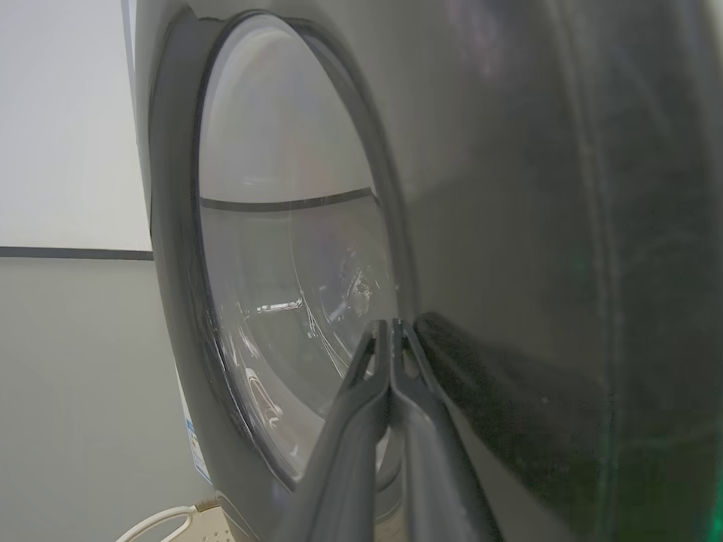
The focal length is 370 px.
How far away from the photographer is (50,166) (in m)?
1.143

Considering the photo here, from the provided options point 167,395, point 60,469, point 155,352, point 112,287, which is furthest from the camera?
point 112,287

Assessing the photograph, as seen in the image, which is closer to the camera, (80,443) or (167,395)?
(80,443)

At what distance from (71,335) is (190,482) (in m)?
0.574

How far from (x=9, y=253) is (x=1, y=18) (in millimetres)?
687

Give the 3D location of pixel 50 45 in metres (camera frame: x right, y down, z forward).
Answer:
(-0.900, -0.652, 1.044)

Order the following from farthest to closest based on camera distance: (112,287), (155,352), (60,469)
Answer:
1. (112,287)
2. (155,352)
3. (60,469)

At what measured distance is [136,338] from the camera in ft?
2.987

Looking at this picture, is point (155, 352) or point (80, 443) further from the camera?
point (155, 352)

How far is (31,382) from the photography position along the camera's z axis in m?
0.751

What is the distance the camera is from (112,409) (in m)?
0.706

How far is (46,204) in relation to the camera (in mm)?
1175

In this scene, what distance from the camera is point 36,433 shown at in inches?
25.15

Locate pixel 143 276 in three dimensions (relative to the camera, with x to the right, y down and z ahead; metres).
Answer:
(-0.710, 0.019, 1.220)

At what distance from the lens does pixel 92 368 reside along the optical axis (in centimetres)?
80.2

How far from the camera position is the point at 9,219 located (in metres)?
1.146

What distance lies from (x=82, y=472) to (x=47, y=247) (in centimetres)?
94.1

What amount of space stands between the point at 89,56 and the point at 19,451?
3.497 feet

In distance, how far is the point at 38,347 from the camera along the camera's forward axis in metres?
0.847

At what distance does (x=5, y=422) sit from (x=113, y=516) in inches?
12.82

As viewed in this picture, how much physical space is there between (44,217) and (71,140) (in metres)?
0.273

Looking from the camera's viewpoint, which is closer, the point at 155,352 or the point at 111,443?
the point at 111,443

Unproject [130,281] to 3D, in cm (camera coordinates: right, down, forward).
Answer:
(-72.1, 3.5, 116.9)
